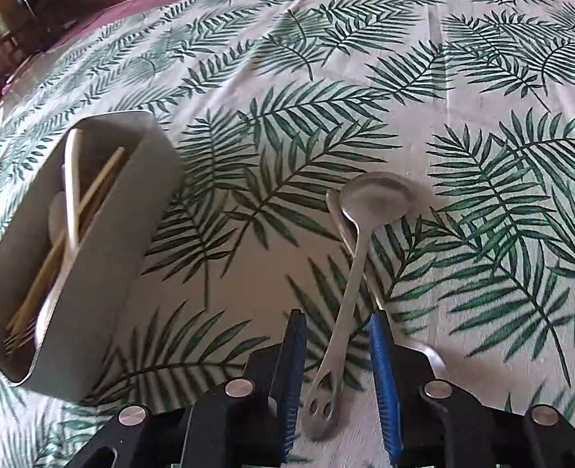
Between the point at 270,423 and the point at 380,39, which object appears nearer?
the point at 270,423

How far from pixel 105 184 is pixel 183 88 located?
14.1 centimetres

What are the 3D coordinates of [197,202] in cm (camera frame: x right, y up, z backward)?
(-6.5, 2.3, -24.7)

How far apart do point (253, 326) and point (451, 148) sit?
0.172m

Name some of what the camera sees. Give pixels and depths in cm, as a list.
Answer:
- shallow rectangular metal tray [123, 243]: 21.3 cm
- long-handled stainless-steel spoon [349, 296]: 18.2 cm

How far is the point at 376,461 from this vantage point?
0.136 m

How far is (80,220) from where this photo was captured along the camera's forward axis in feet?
0.800

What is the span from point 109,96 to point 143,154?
0.846 ft

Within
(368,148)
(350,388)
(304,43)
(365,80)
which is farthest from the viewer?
(304,43)

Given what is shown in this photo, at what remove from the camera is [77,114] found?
0.398 meters

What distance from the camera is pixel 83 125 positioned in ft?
0.872

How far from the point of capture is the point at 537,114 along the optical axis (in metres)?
0.215

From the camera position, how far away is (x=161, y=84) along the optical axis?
1.183 ft

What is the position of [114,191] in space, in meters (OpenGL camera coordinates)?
(-0.108, 0.026, -0.199)

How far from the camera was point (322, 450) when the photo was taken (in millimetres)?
146

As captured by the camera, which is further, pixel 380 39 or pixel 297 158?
pixel 380 39

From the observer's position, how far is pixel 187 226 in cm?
23.7

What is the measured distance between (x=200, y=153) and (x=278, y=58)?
0.449ft
